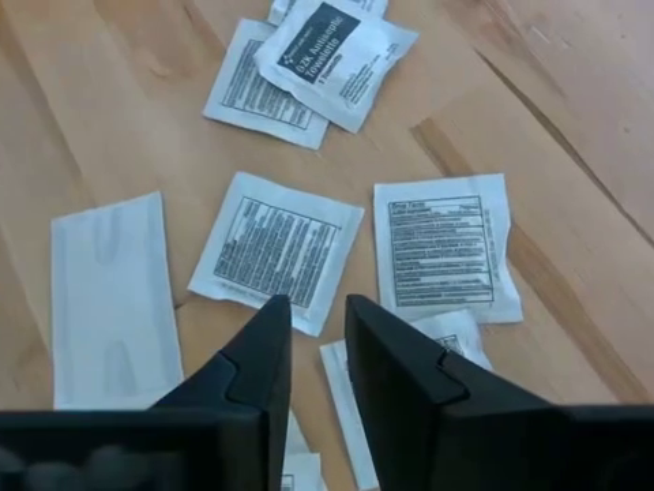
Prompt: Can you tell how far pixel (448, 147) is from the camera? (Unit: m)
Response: 0.183 m.

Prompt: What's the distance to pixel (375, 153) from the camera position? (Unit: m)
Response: 0.185 m.

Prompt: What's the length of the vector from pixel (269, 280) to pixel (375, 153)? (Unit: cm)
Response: 6.7 cm.

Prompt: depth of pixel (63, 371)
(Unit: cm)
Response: 17.2 cm.

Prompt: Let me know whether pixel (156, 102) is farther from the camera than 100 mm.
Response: Yep.

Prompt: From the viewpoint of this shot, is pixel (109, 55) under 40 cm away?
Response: Yep.

